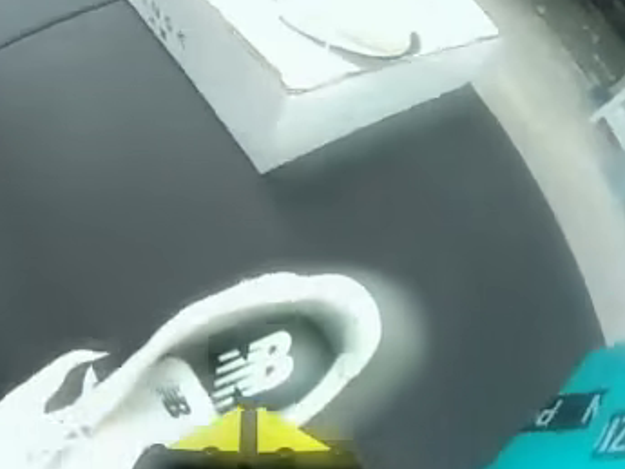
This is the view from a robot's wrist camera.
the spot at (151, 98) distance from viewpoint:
303 mm.
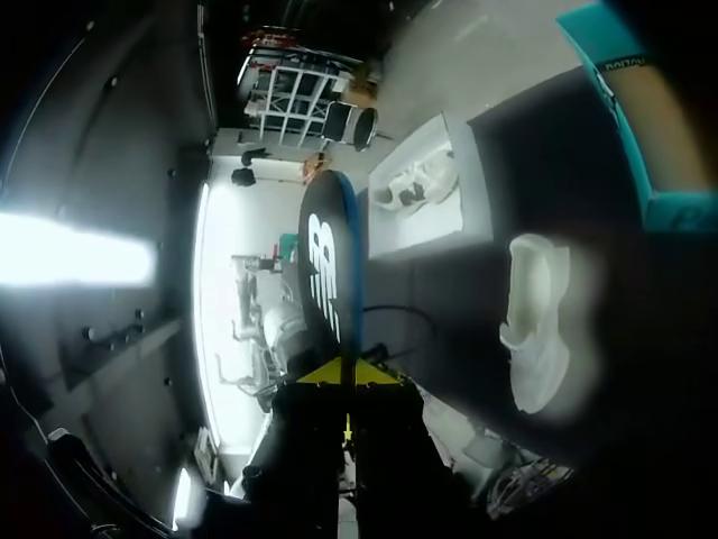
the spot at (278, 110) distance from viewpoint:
3290 mm.
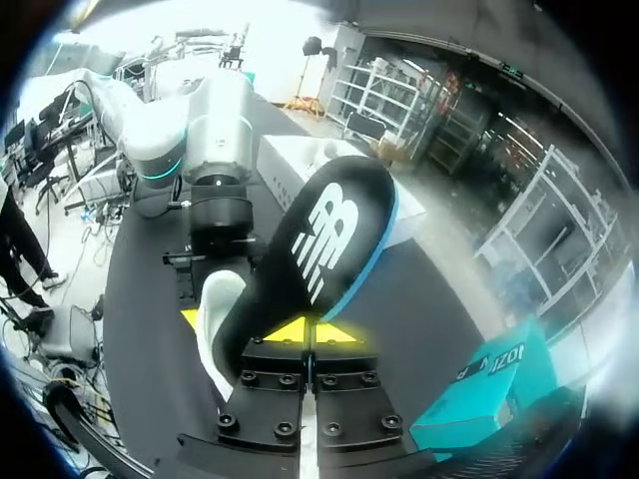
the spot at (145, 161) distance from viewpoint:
208 mm.
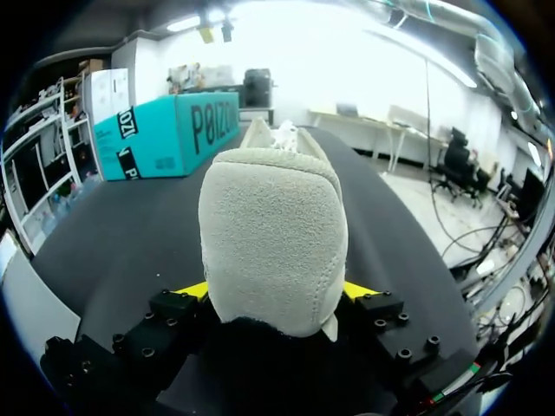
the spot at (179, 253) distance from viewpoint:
167 mm.
